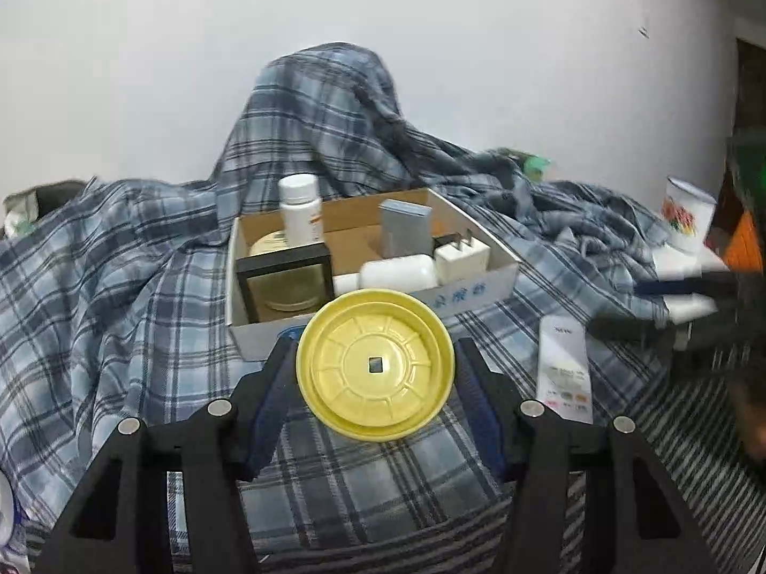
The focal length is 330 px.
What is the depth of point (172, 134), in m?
0.42
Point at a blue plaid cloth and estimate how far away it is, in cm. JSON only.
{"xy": [124, 289], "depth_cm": 24.9}
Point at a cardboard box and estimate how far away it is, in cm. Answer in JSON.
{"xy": [350, 222], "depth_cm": 40.0}
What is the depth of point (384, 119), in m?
0.39
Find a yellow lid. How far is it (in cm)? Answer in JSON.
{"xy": [374, 359], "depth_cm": 11.7}
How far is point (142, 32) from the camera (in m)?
0.31
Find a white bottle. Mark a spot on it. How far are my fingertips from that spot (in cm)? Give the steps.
Where the fingertips would meet: at (375, 344), depth ≈ 13.1 cm
White bottle: at (300, 190), depth ≈ 24.6 cm
Forward = object depth − fingertip depth = 24.6 − 13.1 = 11.5 cm
Right of the fingertips ≈ -5.8 cm
Down from the fingertips ≈ -8.7 cm
Distance = √(forward² + right² + down²) = √(11.5² + (-5.8)² + (-8.7)²) = 15.5 cm
